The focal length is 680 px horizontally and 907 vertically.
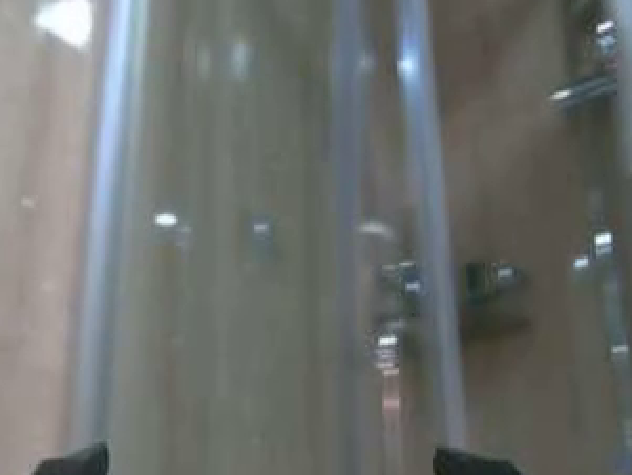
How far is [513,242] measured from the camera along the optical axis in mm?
1375

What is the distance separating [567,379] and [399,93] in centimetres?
80.1

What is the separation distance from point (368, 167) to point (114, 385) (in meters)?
0.38

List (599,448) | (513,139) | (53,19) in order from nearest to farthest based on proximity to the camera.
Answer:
(53,19)
(599,448)
(513,139)

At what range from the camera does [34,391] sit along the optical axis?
29.61 inches

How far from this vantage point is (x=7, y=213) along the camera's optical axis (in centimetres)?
77.3

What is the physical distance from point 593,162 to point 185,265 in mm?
811

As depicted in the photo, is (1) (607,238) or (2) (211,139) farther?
(1) (607,238)

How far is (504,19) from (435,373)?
3.603 feet

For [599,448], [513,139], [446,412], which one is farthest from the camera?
[513,139]

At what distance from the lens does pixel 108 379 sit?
2.573ft

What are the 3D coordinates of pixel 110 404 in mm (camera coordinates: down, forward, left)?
(145, 776, 239)

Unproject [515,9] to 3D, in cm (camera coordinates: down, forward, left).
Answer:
(-35.3, 147.6, -40.6)

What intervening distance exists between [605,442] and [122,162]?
0.85m

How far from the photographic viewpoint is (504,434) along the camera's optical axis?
129.5cm

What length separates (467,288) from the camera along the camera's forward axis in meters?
1.39

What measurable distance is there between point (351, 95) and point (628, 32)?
21.7 centimetres

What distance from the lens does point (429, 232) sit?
55.2cm

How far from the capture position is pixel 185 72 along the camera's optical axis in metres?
0.92

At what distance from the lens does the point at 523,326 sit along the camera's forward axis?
52.20 inches

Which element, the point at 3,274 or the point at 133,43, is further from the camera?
the point at 133,43

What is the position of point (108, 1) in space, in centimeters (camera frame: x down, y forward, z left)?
(-24.8, 93.8, 29.1)

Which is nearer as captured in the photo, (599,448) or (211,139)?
(211,139)
